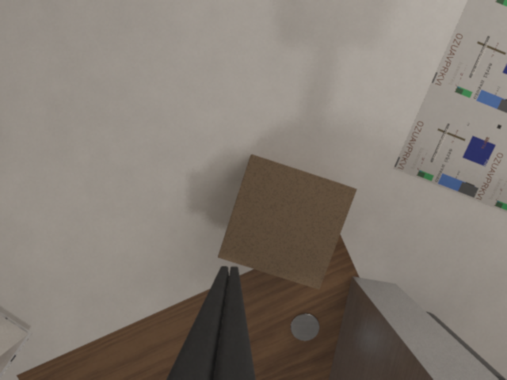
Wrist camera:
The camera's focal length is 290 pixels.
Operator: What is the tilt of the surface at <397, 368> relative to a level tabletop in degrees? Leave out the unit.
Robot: 90
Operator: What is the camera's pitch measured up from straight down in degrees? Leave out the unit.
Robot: 7
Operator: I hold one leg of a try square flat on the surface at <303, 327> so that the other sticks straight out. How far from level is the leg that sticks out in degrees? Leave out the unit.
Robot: 90
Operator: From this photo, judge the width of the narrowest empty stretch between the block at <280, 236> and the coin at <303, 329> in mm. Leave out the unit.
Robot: 34
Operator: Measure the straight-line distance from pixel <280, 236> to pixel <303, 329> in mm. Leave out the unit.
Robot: 88
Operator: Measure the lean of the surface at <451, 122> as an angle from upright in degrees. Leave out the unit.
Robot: 90
